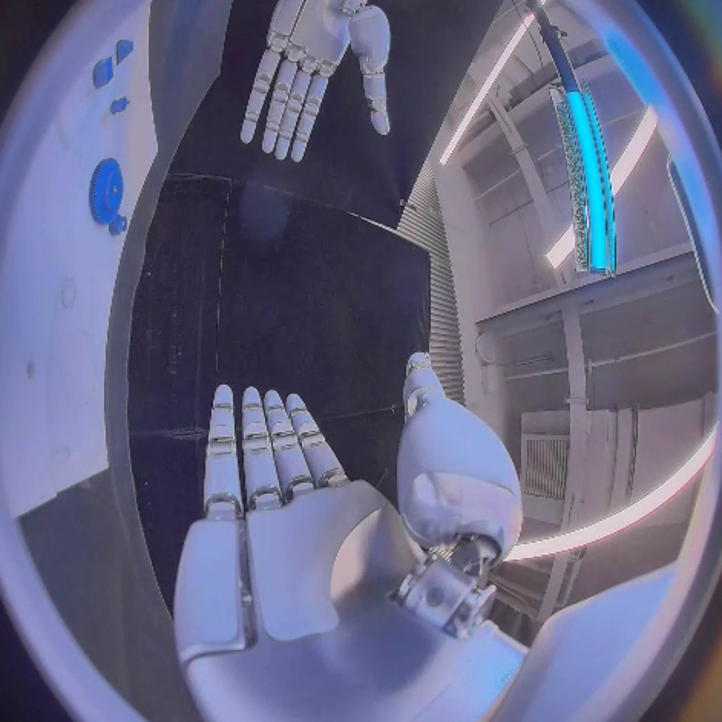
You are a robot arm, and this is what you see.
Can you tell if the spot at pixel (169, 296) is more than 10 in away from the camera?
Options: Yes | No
Yes
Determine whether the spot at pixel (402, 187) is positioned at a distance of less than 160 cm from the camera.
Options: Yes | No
Yes
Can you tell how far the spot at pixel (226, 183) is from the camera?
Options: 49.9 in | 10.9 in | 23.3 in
23.3 in
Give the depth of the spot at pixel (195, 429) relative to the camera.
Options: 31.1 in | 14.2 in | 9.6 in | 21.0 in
21.0 in
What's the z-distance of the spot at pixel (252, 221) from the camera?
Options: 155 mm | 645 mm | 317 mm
645 mm
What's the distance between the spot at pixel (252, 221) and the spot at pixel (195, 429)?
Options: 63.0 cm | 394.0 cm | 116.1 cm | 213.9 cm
63.0 cm
